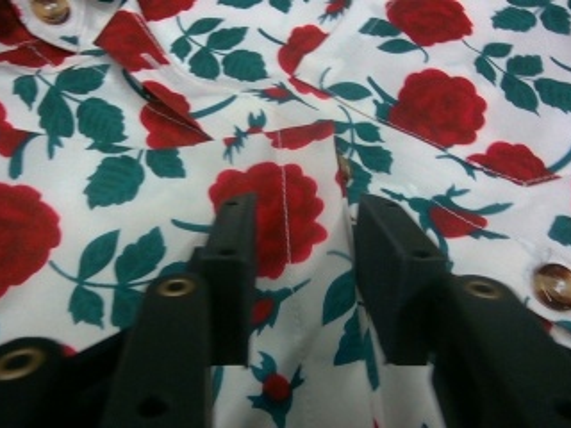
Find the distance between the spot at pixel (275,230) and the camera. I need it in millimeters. 110
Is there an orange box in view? no
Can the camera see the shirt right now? yes
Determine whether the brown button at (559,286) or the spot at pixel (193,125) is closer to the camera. brown button at (559,286)
